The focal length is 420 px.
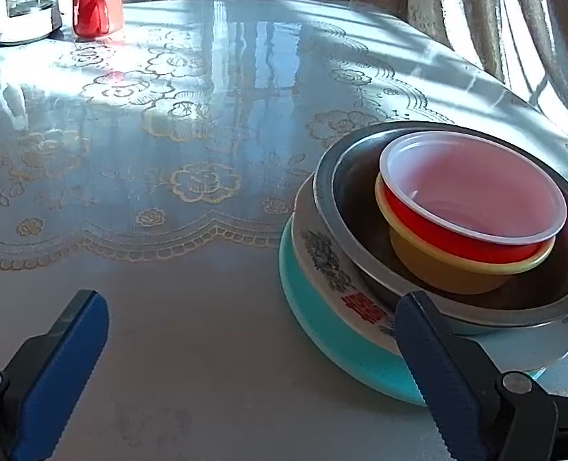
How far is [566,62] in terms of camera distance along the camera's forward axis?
110.3 cm

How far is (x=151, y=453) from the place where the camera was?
17.5 cm

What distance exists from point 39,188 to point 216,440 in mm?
248

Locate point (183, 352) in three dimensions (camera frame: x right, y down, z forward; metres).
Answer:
(-0.053, 0.068, 0.219)

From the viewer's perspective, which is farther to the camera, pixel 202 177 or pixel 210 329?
pixel 202 177

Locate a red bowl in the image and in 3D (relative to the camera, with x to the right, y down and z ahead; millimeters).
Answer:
(473, 206), at (130, -13, 268)

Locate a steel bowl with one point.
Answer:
[346, 199]

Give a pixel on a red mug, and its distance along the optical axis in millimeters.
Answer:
(97, 9), 547 millimeters

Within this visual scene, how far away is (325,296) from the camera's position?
19.7 cm

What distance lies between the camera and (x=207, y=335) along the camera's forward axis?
230 mm

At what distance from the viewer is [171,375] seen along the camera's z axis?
208mm

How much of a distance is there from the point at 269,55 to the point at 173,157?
0.29 meters

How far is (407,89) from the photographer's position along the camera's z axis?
1.686 feet

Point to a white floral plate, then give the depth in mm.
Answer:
(318, 251), 219 mm

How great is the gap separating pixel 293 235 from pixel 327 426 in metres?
0.10

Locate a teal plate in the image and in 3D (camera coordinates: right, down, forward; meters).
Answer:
[322, 333], at (0.020, 0.054, 0.216)

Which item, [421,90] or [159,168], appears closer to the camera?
[159,168]

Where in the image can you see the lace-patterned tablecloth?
(48, 179)

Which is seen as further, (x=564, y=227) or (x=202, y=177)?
(x=202, y=177)

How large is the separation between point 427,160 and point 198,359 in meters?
0.19

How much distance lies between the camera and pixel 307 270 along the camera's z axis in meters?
0.21

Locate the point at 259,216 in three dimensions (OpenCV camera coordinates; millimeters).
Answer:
(-18, -10, 308)

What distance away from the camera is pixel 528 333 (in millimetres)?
178
